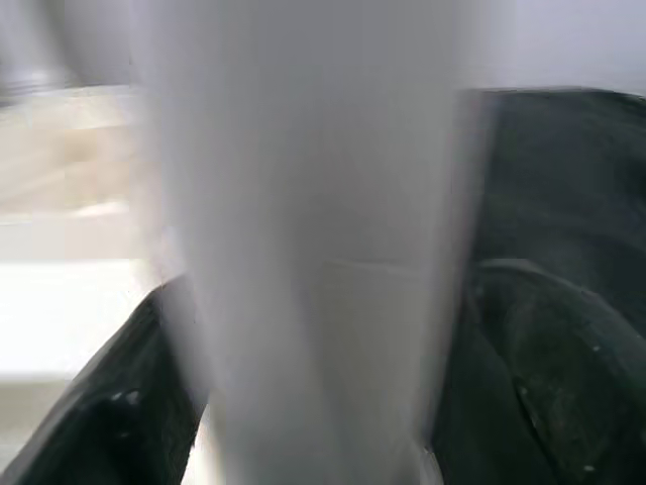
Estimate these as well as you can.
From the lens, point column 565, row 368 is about 7 centimeters away.
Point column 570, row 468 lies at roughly 6 centimeters from the camera.
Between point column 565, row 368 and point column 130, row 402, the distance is 7 centimeters.
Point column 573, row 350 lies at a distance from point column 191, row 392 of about 7 centimeters.
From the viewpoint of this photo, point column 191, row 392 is 7 centimeters away.
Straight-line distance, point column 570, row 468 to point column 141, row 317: 7 centimeters.
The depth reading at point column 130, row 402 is 6 centimeters.
